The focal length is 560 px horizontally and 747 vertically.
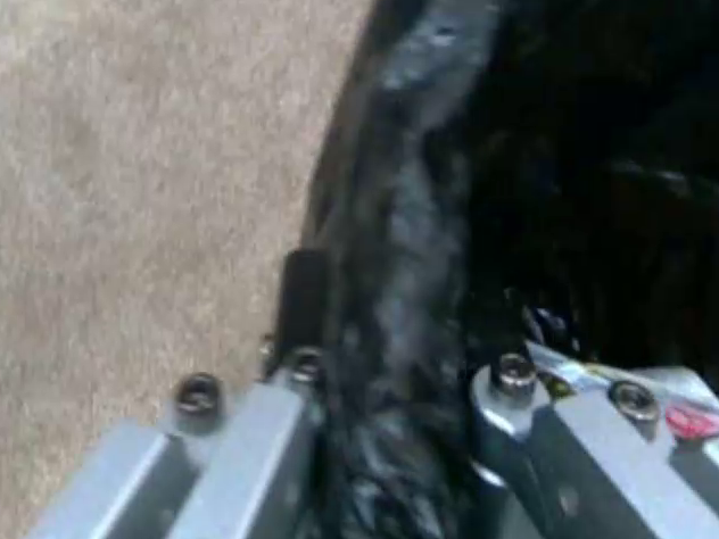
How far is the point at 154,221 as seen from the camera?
326 millimetres

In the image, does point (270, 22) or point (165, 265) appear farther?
point (270, 22)

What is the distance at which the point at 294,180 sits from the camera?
359mm

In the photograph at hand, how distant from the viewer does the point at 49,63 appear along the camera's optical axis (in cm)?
32.5

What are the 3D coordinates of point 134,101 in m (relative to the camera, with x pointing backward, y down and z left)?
(-0.336, -0.078, 0.140)

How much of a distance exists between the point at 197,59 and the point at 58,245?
12.3 cm

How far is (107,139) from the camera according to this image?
1.072ft

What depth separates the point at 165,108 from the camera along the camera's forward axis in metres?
0.34

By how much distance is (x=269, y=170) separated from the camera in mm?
355

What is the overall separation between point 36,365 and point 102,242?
6.1 cm

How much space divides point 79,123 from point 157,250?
0.07m

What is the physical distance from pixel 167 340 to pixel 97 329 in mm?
38

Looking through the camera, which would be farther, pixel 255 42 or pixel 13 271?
pixel 255 42

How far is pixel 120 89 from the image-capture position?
33.5 cm

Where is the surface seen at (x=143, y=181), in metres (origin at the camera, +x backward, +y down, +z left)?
(-0.328, -0.040, 0.130)

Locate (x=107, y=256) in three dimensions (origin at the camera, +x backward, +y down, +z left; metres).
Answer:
(-0.314, -0.006, 0.145)

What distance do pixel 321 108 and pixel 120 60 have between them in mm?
131

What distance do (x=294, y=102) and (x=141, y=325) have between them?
0.15 metres

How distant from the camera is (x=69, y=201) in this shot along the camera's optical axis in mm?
312

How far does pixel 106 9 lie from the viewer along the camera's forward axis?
343 millimetres
